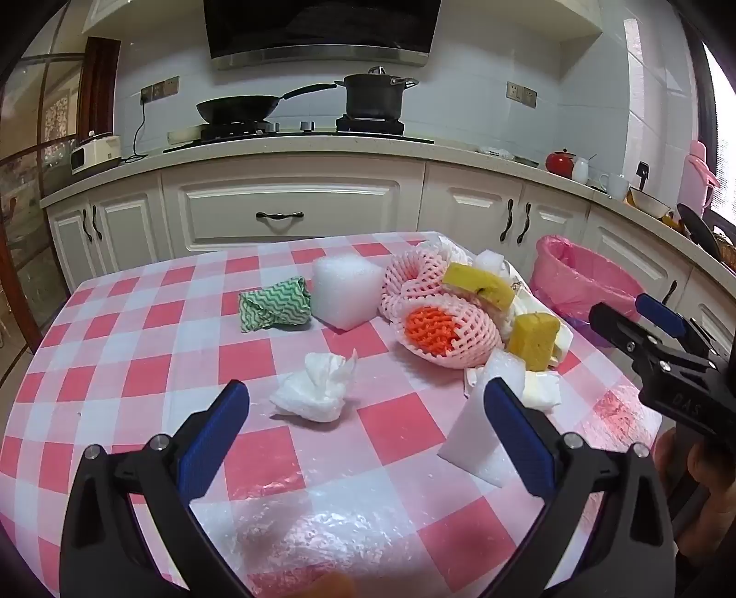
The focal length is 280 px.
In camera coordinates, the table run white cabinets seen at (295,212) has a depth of 70 cm.
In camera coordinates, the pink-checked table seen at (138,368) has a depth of 22 cm.
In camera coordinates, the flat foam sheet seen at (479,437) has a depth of 16 cm.
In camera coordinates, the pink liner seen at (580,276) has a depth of 33 cm.
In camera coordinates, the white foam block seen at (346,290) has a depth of 28 cm.
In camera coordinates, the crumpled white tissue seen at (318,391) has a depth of 20 cm.
